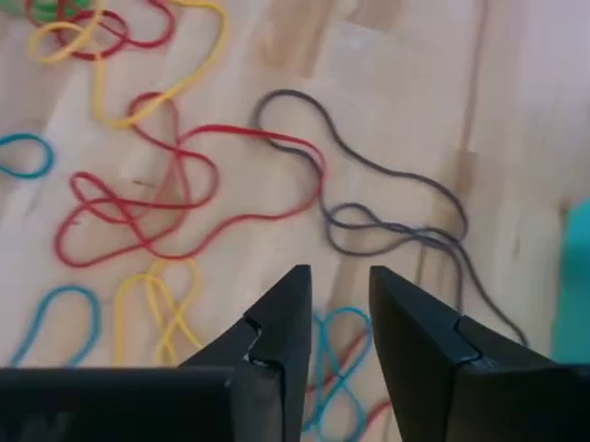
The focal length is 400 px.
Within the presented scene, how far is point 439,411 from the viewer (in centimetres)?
6.4

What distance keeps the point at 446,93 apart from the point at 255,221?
5.73 inches

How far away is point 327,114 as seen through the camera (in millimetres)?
239

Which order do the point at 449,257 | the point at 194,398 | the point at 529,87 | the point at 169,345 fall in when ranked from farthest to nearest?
1. the point at 529,87
2. the point at 449,257
3. the point at 169,345
4. the point at 194,398

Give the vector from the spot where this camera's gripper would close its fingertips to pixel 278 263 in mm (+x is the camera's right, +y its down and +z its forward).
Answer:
(-24, 5, 109)

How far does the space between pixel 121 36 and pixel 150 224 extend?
117 millimetres

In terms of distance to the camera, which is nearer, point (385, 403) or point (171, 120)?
point (385, 403)

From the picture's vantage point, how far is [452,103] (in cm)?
24.8

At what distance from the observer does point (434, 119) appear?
0.800 ft

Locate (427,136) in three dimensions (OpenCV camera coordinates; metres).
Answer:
(0.081, -0.051, 0.241)

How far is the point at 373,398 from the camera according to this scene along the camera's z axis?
20.6 cm

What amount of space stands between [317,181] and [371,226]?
40mm

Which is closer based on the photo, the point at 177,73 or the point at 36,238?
the point at 36,238

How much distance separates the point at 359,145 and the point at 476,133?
76 millimetres

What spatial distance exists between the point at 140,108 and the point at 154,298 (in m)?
0.108

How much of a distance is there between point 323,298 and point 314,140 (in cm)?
9.2

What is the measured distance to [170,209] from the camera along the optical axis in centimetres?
22.1

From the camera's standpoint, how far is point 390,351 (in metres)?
0.087

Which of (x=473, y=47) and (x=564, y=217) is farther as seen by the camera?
(x=473, y=47)

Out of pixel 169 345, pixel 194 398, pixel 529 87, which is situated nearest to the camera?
pixel 194 398

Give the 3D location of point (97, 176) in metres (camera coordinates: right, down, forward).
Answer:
(-0.107, -0.025, 0.222)

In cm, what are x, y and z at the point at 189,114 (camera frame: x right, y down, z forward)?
(-6.0, -6.1, 23.4)

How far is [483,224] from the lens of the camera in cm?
23.1

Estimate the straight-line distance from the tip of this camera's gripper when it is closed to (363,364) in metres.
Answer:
0.117

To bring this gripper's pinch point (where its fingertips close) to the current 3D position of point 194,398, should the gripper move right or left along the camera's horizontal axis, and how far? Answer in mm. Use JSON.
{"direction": "left", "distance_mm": 24}

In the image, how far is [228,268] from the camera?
0.216 m

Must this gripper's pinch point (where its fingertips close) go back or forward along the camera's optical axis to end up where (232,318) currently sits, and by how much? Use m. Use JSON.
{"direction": "forward", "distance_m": 0.102}
